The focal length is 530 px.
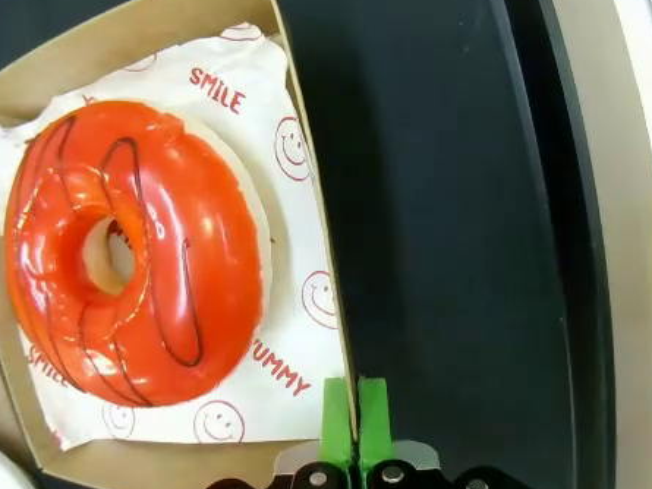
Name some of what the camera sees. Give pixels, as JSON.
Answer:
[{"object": "red donut", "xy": [129, 252]}]

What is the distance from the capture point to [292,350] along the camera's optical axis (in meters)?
0.152

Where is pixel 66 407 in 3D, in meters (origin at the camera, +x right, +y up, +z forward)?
(-0.096, -0.060, 0.174)

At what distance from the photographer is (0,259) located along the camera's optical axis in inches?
6.55

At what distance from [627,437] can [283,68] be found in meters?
0.180

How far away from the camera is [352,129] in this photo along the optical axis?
0.608 ft

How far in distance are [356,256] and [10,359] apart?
0.439ft

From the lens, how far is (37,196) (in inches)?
5.65

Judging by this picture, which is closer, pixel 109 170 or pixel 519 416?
pixel 109 170

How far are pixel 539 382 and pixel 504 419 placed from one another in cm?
1.9

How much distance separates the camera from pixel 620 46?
159 mm

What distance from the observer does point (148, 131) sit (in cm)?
13.4

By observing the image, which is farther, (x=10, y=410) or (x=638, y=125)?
(x=10, y=410)

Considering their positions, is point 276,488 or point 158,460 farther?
point 158,460

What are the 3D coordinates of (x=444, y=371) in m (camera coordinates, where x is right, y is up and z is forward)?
(0.044, -0.046, 0.189)

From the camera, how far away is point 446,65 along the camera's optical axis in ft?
0.575

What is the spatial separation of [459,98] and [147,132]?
0.105m

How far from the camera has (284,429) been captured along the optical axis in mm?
157
